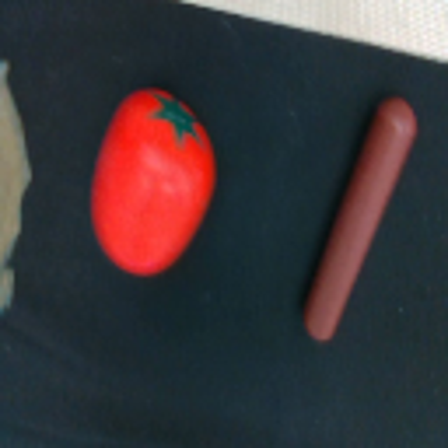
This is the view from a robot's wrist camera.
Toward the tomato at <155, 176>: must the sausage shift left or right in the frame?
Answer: Left.
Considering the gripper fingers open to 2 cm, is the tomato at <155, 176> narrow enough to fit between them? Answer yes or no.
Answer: No.
